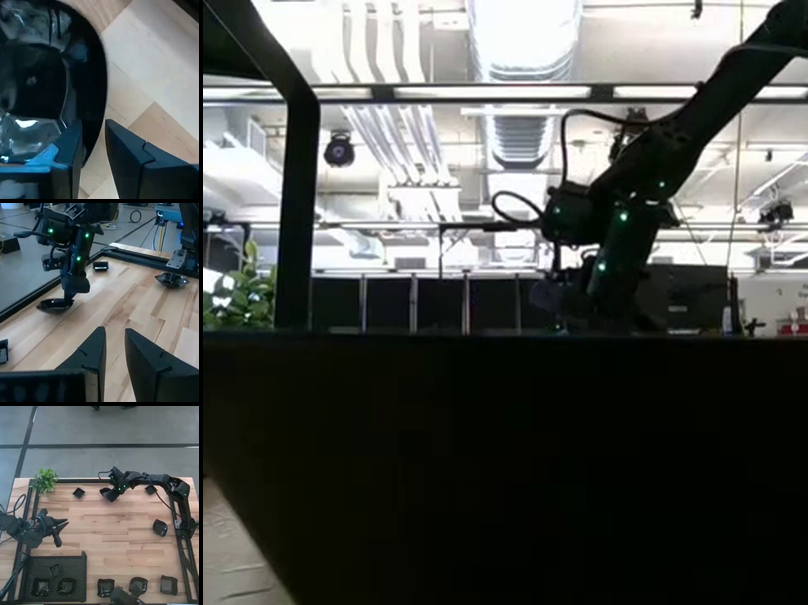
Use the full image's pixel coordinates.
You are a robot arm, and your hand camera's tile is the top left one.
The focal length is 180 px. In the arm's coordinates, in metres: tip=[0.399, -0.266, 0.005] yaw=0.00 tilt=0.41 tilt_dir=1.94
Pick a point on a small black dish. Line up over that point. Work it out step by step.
Small black dish: at (15, 83)
Where the gripper would land: (98, 127)
Offset right in the picture ≈ -0.055 m
Offset up in the picture ≈ 0.028 m
Picture right, in the arm's axes = (cos(yaw), sin(yaw)) = (cos(0.00), sin(0.00)) = (1.000, 0.000)
Picture up, in the arm's axes = (-sin(yaw), cos(yaw)) = (0.000, 1.000)
Move = offset right × picture right + offset up × picture up = -0.055 × (1.000, 0.000) + 0.028 × (0.000, 1.000) = (-0.055, 0.028) m
New position = tip + move = (0.399, -0.266) + (-0.055, 0.028) = (0.344, -0.238) m
Distance to move = √((-0.055)² + 0.028²) = 0.062 m
Lined up to begin with (within 0.02 m)? 0.062 ≥ 0.02, so no
